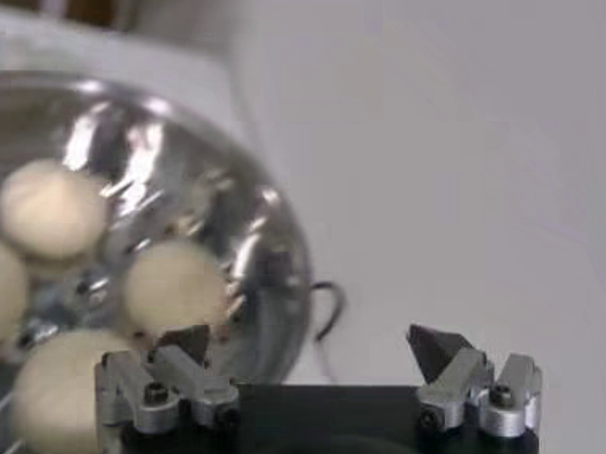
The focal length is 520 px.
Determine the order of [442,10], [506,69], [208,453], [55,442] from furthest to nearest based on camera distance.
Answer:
[442,10]
[506,69]
[55,442]
[208,453]

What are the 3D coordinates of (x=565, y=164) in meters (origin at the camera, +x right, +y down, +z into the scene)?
(0.188, -0.045, 0.378)

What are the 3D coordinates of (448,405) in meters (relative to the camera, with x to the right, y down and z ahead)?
(0.042, 0.051, 0.152)

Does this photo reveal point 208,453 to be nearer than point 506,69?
Yes

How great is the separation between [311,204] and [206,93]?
1.012 ft

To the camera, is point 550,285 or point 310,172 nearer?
point 550,285

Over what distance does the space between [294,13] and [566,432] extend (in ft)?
1.95

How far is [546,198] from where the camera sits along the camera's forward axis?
0.39m

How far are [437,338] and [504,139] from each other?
10.55 inches

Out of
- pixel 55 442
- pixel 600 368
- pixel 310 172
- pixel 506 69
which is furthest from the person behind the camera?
pixel 310 172

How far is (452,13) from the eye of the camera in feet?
1.56

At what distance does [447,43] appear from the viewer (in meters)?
0.48

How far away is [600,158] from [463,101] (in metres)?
0.14

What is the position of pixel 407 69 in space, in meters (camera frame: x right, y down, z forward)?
(0.104, -0.158, 0.522)

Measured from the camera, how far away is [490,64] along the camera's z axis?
436 millimetres

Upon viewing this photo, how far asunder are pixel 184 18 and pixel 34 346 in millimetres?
970

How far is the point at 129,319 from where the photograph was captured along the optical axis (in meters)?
0.37

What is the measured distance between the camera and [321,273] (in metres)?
0.64

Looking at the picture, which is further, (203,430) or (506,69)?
(506,69)

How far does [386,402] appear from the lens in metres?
0.16

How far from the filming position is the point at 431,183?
489mm

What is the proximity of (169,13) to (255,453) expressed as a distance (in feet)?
4.17

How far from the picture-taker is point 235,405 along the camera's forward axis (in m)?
0.15
